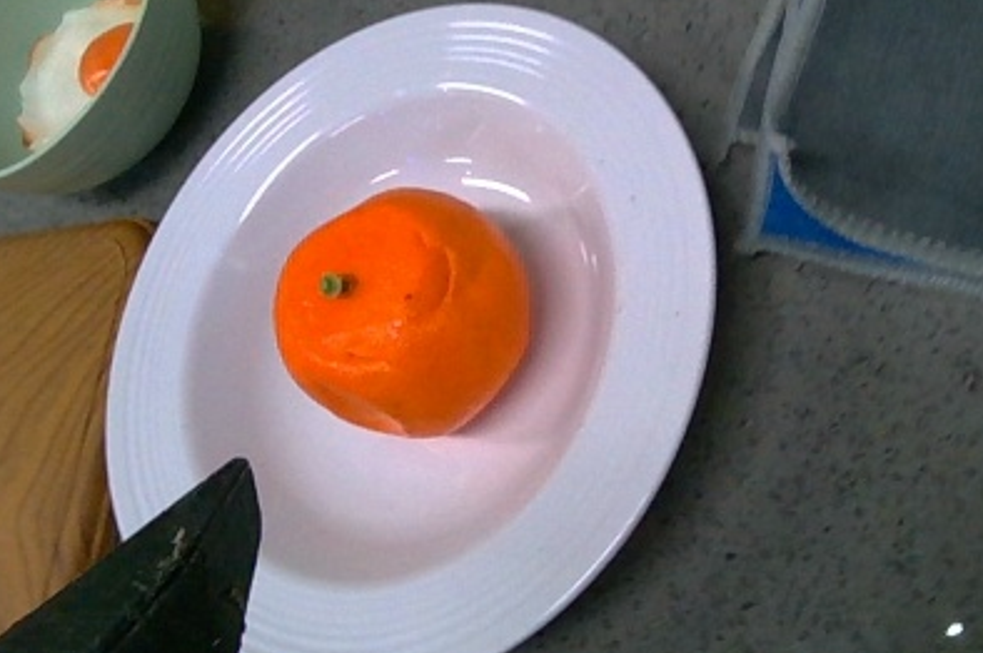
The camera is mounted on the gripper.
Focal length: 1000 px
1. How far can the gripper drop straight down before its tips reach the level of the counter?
17.3 centimetres
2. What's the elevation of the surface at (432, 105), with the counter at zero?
2.1 centimetres
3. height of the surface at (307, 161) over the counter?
2.4 centimetres
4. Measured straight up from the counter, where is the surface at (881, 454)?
0.0 centimetres
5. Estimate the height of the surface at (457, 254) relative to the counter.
4.8 centimetres
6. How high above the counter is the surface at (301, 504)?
1.5 centimetres
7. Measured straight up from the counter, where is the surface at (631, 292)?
2.8 centimetres
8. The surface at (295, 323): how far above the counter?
6.0 centimetres
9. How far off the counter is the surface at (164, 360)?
3.1 centimetres
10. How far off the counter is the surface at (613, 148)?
2.8 centimetres
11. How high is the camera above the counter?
26.7 centimetres
